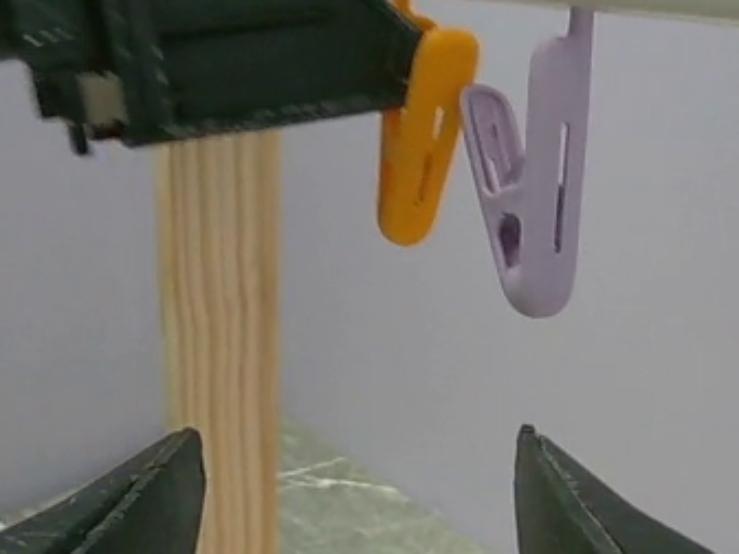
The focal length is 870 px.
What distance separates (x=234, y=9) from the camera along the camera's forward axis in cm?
20.5

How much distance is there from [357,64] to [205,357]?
16.6 cm

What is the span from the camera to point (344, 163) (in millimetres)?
745

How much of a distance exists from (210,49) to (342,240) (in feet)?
1.867

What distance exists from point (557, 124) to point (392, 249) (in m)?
0.536

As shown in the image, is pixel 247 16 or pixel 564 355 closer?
pixel 247 16

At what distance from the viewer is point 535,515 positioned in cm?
12.1

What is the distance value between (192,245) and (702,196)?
323 millimetres

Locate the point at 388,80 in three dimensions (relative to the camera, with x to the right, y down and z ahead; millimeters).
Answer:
(5, -50, 224)

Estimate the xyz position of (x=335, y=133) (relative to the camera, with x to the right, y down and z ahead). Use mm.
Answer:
(-28, -120, 741)

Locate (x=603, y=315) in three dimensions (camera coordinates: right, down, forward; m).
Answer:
(0.159, 0.026, 0.583)

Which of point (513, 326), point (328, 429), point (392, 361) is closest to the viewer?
point (513, 326)

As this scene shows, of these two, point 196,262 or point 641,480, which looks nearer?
point 196,262

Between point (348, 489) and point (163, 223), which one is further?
point (348, 489)

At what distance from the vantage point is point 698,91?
0.499 m

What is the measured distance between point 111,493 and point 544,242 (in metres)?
0.115

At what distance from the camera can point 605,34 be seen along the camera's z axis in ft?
1.757

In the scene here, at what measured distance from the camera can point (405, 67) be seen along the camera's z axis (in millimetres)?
225

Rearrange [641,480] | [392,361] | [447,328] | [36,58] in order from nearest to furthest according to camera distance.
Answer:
[36,58], [641,480], [447,328], [392,361]

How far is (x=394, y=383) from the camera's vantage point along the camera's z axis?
0.760m

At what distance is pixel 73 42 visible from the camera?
0.173 m

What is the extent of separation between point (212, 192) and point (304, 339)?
531 millimetres

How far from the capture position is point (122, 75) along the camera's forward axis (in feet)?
0.611
